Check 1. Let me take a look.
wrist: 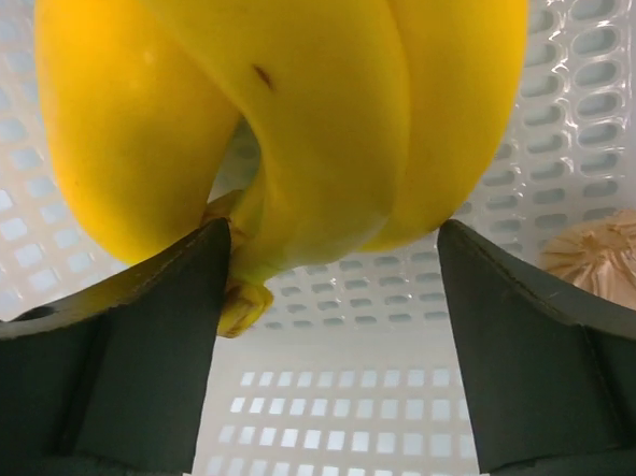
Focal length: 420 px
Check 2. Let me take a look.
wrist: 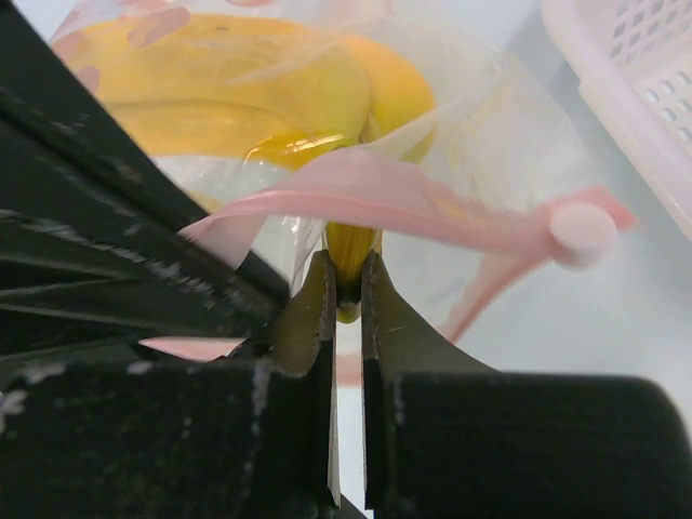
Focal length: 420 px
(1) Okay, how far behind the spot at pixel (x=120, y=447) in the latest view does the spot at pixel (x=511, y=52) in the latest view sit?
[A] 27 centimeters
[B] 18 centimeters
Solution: [A] 27 centimeters
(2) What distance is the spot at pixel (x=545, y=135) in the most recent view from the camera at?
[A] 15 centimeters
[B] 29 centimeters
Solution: [B] 29 centimeters
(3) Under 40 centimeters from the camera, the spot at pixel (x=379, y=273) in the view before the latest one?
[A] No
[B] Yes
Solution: [B] Yes
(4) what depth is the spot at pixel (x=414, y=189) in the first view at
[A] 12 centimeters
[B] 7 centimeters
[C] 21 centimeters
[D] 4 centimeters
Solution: [A] 12 centimeters
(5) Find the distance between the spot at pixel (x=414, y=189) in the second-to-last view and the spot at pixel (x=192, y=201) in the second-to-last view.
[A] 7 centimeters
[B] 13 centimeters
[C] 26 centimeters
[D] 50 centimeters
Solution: [A] 7 centimeters
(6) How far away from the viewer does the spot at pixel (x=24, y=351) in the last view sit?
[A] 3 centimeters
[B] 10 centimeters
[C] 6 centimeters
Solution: [B] 10 centimeters
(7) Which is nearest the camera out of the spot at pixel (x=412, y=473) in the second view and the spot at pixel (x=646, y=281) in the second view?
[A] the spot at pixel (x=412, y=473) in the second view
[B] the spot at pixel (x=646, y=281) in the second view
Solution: [A] the spot at pixel (x=412, y=473) in the second view
